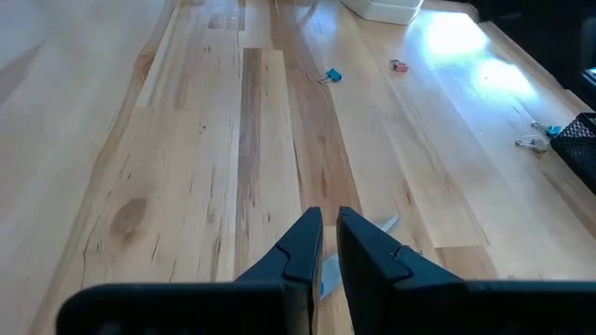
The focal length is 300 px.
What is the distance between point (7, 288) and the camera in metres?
0.153

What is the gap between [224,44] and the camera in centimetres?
34.0

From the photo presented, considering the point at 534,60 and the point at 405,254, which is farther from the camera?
the point at 534,60

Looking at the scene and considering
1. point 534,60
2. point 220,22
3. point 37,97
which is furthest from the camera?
point 534,60

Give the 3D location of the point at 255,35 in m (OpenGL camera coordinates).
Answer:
(-0.058, 0.159, -0.363)

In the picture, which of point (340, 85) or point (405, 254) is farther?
point (340, 85)

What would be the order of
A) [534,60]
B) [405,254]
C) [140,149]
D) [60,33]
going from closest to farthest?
1. [405,254]
2. [140,149]
3. [60,33]
4. [534,60]

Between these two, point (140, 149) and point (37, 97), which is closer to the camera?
point (140, 149)

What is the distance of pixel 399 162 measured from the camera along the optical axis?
0.832 feet

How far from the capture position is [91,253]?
0.170m

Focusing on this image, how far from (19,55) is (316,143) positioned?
0.932 feet

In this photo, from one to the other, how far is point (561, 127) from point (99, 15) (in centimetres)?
52.6

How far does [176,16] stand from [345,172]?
0.295 metres

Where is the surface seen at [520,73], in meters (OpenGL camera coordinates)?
(0.284, 0.125, -0.396)

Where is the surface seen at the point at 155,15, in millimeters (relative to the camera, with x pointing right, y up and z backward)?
(-178, 183, -360)

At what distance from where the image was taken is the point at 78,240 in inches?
6.84

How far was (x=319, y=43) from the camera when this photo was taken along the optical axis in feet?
1.217

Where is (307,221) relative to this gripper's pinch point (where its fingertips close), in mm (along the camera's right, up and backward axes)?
(-9, 2, 18)

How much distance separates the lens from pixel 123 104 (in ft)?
0.830

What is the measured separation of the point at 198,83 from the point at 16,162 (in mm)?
147

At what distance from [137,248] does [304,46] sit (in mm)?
286

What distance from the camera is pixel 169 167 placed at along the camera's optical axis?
21.7cm

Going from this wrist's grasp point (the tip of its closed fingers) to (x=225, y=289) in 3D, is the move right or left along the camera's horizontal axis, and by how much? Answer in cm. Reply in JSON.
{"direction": "left", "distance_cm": 2.0}

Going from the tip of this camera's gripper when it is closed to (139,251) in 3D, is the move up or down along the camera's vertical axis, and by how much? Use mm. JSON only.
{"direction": "down", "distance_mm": 30}

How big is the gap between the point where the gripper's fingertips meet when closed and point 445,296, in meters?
0.067

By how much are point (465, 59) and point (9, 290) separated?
48.4 cm

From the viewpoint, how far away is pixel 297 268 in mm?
64
